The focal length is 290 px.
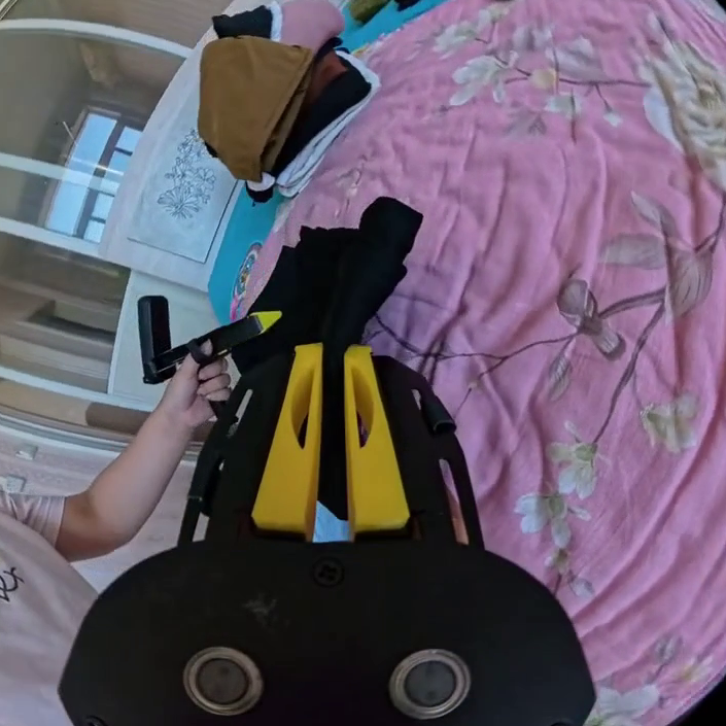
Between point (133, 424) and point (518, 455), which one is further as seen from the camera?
point (133, 424)

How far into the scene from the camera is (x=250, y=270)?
623mm

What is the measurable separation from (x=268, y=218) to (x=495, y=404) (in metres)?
0.661

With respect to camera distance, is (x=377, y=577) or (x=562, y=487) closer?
(x=377, y=577)

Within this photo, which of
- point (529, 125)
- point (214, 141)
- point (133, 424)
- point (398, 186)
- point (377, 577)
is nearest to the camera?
point (377, 577)

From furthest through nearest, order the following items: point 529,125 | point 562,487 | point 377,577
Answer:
point 529,125, point 562,487, point 377,577

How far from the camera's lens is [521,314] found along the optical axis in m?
0.169

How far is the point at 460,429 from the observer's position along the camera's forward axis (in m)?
0.188

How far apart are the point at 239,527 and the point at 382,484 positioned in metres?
0.035

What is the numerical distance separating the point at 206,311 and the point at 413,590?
1.289 metres

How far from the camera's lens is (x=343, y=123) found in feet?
1.247

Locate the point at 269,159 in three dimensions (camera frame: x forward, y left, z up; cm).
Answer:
(34.8, 13.4, 30.4)

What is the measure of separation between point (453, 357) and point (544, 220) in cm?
11.7

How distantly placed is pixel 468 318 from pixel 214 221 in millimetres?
978

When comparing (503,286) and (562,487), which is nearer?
(562,487)

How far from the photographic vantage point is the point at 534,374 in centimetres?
15.8

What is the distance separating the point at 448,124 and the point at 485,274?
18.5 cm

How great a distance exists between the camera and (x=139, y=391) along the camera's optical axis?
1.036 metres

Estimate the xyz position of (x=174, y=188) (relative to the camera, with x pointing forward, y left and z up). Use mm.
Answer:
(723, 624, 585)

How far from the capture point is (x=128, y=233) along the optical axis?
2.323 feet

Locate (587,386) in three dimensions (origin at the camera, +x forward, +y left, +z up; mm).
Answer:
(134, -125, -15)

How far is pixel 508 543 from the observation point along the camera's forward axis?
14.2 cm

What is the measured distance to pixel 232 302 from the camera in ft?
2.325
